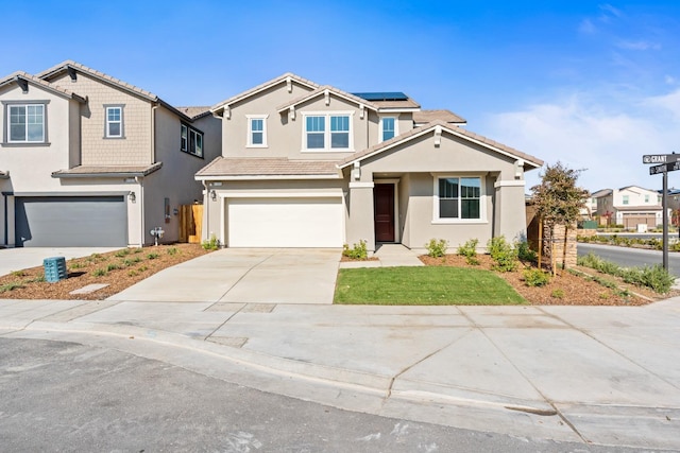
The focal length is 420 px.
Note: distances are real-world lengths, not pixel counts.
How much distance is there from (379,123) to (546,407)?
639 inches

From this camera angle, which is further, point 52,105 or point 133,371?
point 52,105

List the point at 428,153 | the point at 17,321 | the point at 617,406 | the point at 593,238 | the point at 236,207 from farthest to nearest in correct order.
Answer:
1. the point at 593,238
2. the point at 236,207
3. the point at 428,153
4. the point at 17,321
5. the point at 617,406

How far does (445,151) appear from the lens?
14461 mm

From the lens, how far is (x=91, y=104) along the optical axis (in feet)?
63.4

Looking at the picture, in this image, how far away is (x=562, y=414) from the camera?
4.21 metres

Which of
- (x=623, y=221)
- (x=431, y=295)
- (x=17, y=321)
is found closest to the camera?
(x=17, y=321)

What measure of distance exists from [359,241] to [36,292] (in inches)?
363

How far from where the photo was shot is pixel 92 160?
19.2 meters

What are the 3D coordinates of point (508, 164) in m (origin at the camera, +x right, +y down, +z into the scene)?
(5.80, -2.12, 14.38)

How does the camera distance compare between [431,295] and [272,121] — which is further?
[272,121]

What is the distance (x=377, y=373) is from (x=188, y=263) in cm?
994

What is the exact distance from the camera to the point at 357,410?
4312 mm

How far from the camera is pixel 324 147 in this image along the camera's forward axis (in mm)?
18703

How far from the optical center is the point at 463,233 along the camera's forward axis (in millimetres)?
15375

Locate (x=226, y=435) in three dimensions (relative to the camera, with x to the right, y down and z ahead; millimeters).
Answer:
(-1013, 1874, 3742)

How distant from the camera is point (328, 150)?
18.7m

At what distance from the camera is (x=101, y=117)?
760 inches

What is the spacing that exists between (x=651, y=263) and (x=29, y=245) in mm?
26372

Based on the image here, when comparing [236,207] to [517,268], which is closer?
[517,268]

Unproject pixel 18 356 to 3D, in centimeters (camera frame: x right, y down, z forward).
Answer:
(-450, 183, 585)

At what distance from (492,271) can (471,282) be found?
1.65 metres

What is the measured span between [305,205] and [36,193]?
12.0 metres
